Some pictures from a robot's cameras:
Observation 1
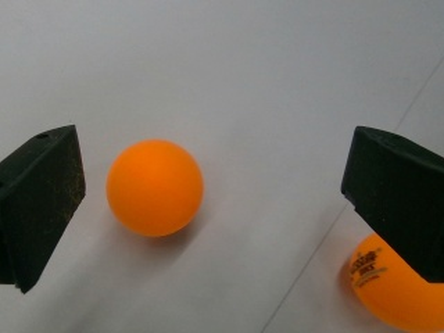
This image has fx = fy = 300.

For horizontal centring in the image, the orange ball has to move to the right.
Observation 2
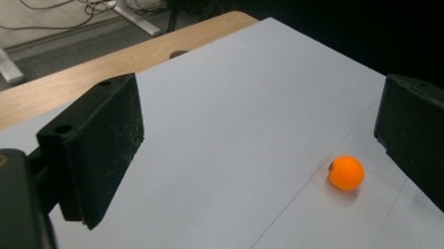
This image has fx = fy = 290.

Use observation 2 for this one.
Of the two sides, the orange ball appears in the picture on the right.
